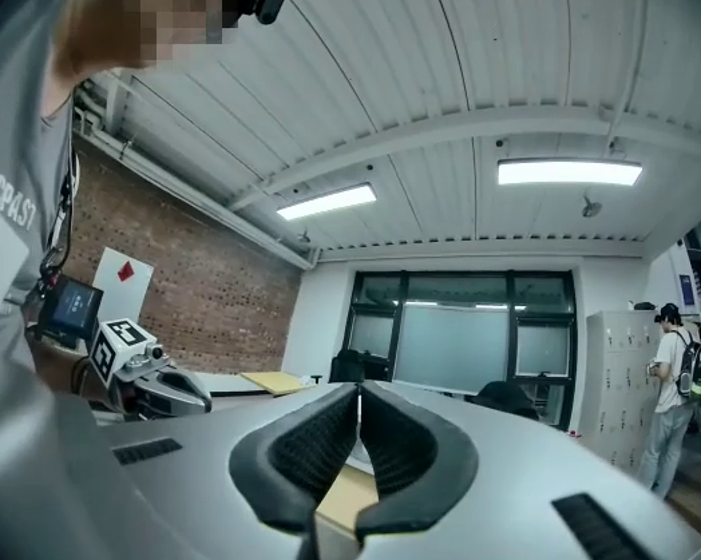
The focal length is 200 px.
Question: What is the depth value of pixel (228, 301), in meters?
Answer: 2.88

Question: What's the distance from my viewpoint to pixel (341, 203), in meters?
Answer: 2.03

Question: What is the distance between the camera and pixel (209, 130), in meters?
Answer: 1.65

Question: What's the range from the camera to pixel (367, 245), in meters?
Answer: 3.59

